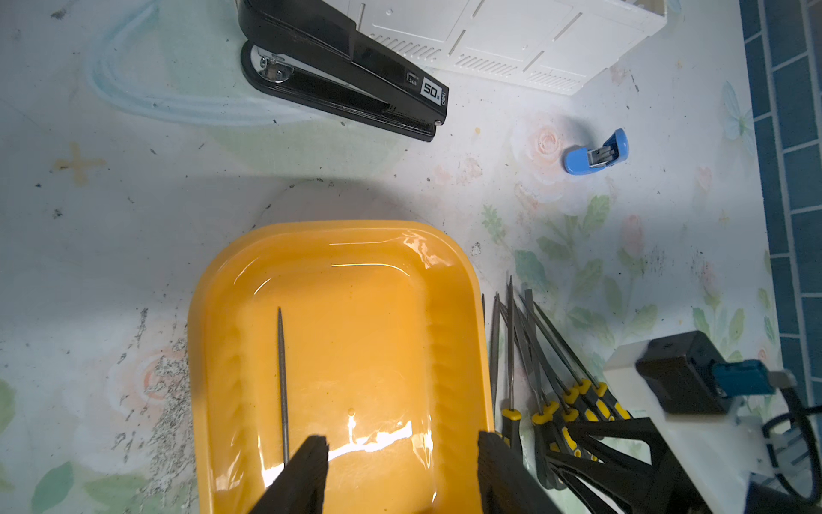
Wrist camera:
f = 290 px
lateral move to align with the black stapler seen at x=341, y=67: Left: 0.04 m
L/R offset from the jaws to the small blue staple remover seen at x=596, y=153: Right: 0.21 m
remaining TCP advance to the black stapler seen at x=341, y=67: 0.16 m
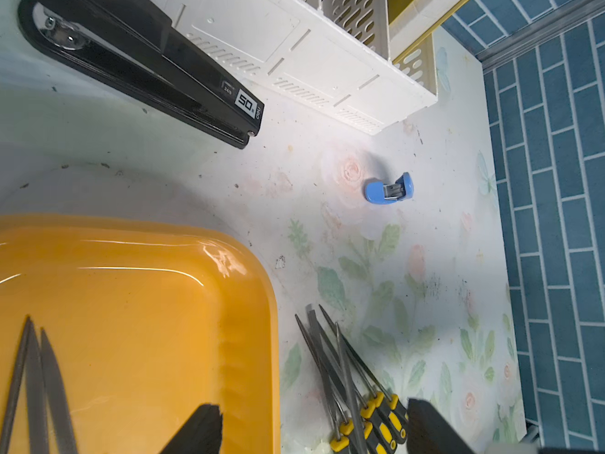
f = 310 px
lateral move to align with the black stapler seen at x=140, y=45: Left: 0.10 m
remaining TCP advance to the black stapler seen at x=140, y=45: 0.14 m
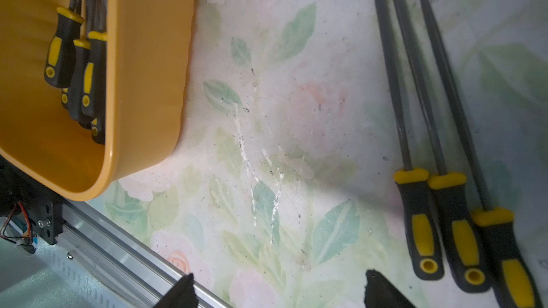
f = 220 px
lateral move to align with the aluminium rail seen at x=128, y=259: Left: 0.16 m
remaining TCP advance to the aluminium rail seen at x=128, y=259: 0.11 m
